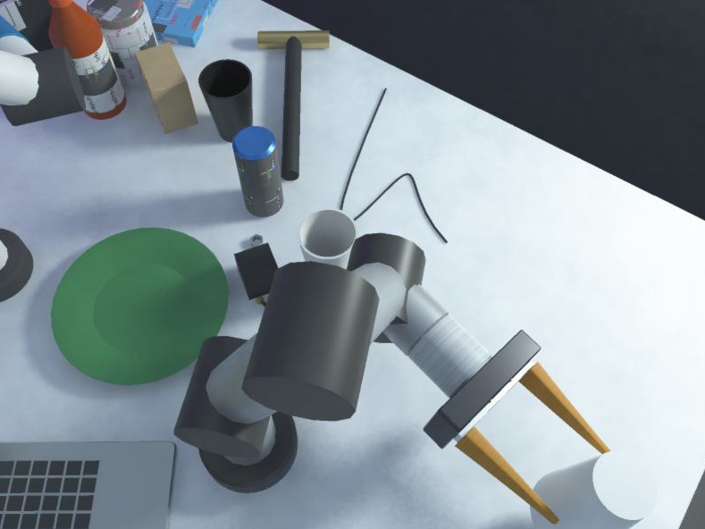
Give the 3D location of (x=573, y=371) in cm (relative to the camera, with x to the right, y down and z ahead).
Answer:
(26.7, 12.9, 89.4)

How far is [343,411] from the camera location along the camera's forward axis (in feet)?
1.722

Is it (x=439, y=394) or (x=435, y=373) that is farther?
(x=439, y=394)

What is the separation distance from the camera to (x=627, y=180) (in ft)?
4.658

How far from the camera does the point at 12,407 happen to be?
2.852 feet

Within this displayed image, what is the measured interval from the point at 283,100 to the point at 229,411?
1.895 feet

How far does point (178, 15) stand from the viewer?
1.162 meters

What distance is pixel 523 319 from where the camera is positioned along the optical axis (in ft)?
3.045

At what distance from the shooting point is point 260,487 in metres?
0.805

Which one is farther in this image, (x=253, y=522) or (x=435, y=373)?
(x=253, y=522)

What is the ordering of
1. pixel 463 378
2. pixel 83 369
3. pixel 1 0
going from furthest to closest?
pixel 1 0 > pixel 83 369 > pixel 463 378

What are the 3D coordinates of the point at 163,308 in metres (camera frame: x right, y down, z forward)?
(-0.238, 0.056, 0.929)

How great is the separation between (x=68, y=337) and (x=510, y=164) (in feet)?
2.073

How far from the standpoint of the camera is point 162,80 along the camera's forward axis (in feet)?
3.294

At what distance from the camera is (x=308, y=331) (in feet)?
1.657

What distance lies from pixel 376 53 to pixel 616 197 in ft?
2.385

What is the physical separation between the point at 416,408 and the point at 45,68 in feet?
1.871
